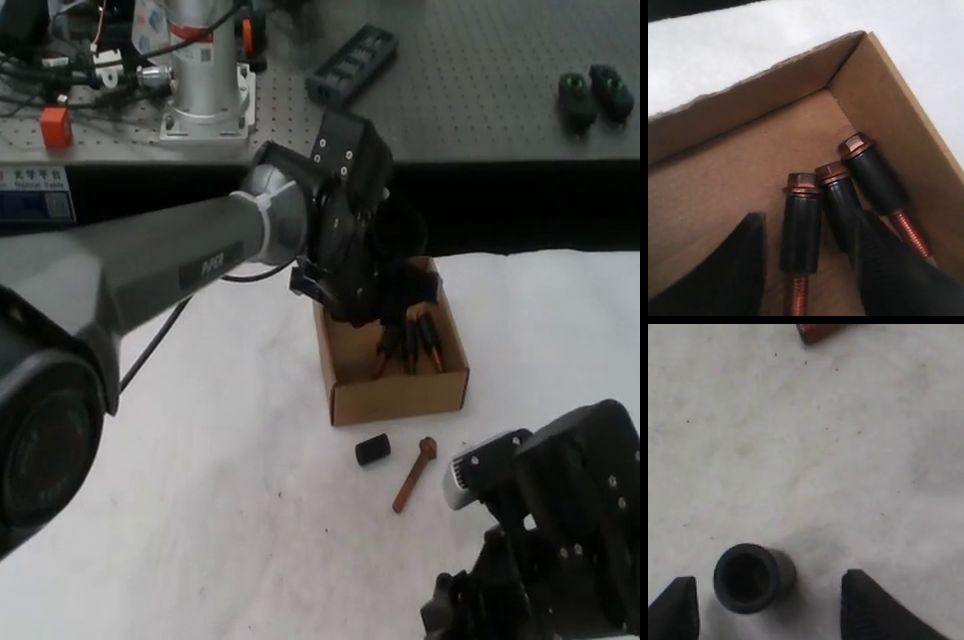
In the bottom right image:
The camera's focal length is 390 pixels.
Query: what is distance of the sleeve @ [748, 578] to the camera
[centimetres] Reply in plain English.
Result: The sleeve @ [748, 578] is at a depth of 12.8 cm.
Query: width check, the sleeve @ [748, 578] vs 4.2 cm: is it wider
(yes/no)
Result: no
